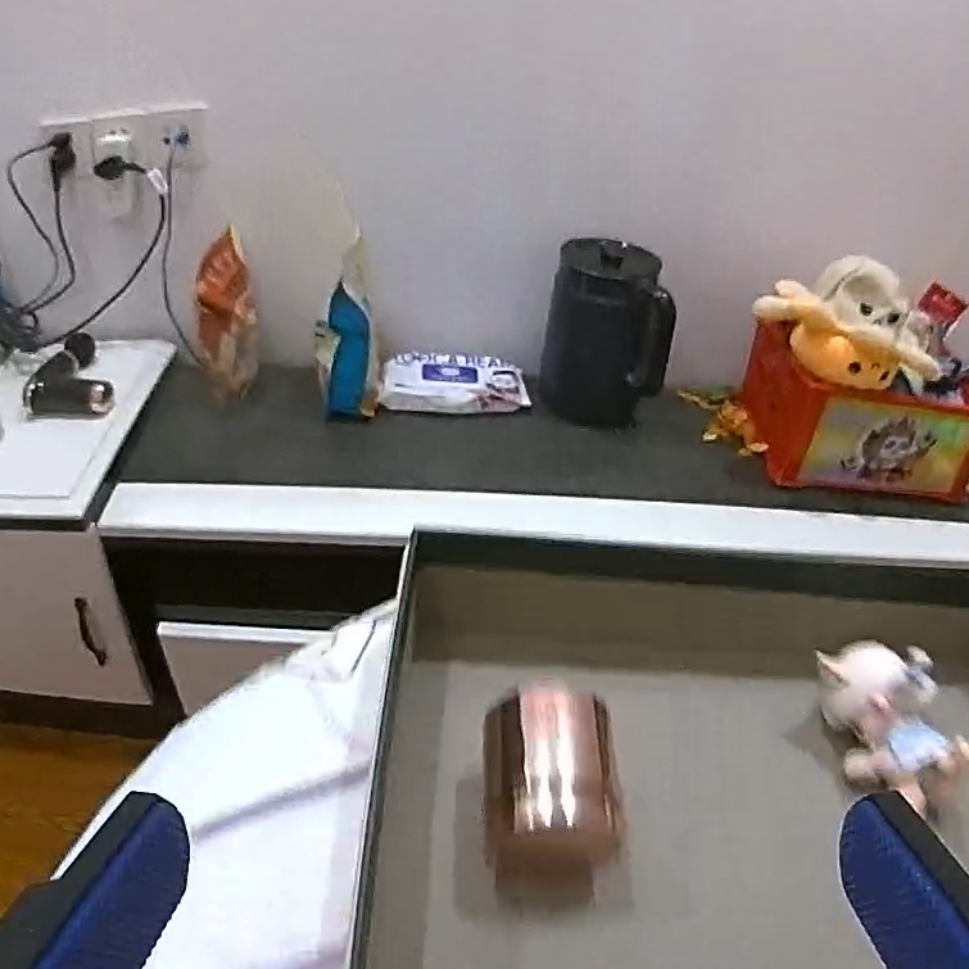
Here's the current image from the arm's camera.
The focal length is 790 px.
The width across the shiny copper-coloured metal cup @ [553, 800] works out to 4.2 cm.
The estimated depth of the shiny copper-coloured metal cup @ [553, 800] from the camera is 22.9 cm.
